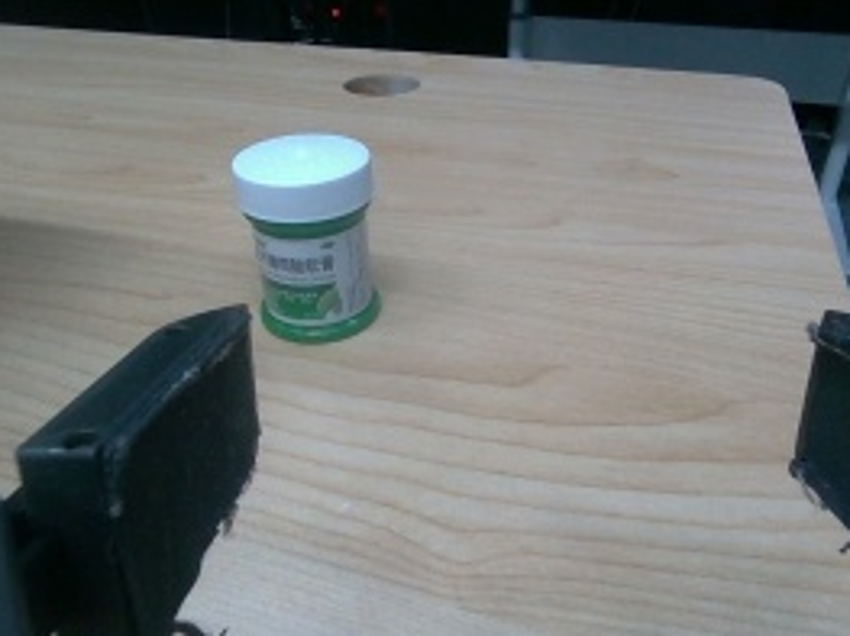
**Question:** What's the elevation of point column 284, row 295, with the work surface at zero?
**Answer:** Its height is 1.6 cm.

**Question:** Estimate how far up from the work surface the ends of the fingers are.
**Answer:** The tips are 6.2 cm up.

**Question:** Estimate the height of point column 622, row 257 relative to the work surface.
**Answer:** It's 0.0 cm up.

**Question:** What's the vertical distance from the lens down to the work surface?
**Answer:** It's 13.1 cm up.

